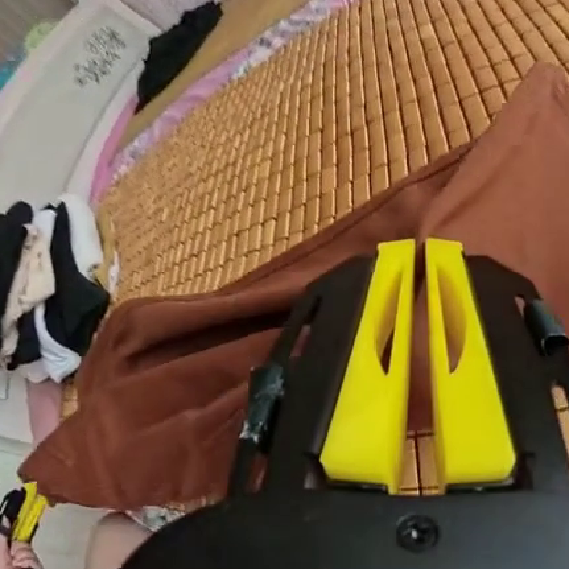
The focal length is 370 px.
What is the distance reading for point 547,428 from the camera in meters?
0.05

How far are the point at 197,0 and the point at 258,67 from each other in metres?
1.18

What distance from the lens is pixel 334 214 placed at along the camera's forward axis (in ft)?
1.24

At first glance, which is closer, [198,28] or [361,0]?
[361,0]

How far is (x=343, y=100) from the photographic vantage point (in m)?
0.44

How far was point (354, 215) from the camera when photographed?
34.2 cm

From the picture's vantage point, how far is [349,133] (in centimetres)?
40.9

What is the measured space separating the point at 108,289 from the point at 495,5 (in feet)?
2.59

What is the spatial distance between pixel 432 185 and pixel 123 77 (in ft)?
5.35

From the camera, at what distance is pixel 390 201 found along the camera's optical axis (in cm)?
31.5

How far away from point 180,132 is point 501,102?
2.404 feet

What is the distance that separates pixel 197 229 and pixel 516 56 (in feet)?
1.60

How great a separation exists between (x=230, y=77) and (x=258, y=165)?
15.90 inches

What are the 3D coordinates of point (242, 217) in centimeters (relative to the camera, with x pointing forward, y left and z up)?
(49.3, 5.8, 8.6)

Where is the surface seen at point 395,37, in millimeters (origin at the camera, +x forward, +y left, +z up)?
(417, -128, 335)

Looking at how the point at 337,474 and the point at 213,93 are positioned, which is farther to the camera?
the point at 213,93

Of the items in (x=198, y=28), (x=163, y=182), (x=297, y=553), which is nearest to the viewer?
(x=297, y=553)

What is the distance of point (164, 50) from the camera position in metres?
1.28

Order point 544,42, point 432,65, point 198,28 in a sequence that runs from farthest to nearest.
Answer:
1. point 198,28
2. point 432,65
3. point 544,42

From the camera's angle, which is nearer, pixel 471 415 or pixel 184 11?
pixel 471 415

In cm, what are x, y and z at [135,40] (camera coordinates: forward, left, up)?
(147.7, 77.7, 105.2)

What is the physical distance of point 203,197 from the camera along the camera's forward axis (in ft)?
1.96

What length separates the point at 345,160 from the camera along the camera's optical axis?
0.40 meters
